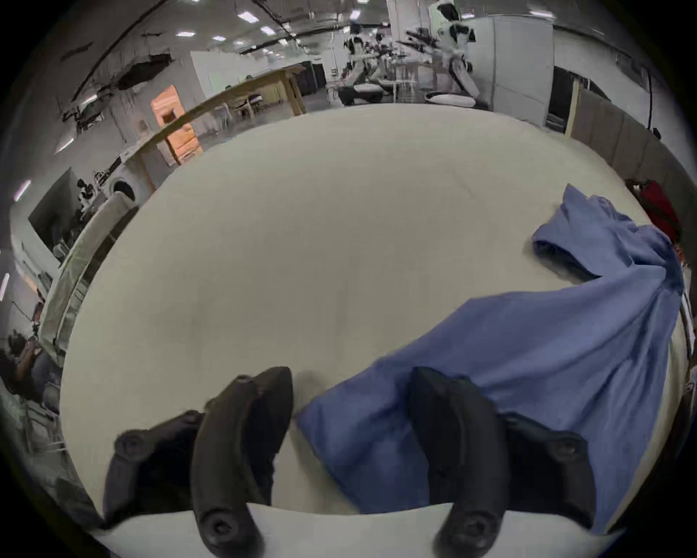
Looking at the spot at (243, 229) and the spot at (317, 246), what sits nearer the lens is the spot at (317, 246).
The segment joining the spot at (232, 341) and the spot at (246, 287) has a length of 5 cm.
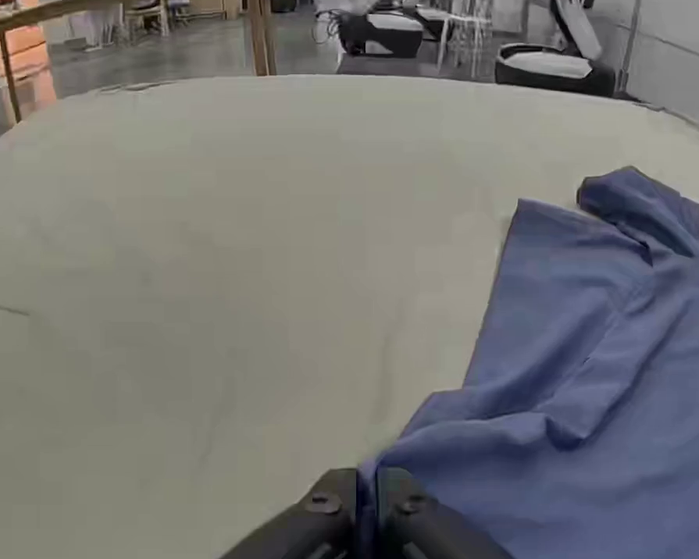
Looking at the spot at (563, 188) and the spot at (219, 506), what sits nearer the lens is the spot at (219, 506).
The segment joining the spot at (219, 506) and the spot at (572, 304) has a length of 27 cm.
